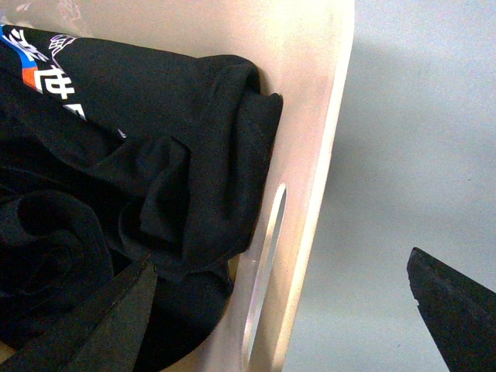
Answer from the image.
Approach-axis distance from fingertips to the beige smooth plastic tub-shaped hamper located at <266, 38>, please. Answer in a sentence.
The beige smooth plastic tub-shaped hamper located at <266, 38> lies ahead of the gripper tips, along the gripper axis, by 117 millimetres.
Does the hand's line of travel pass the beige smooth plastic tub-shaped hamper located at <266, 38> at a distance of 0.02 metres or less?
No
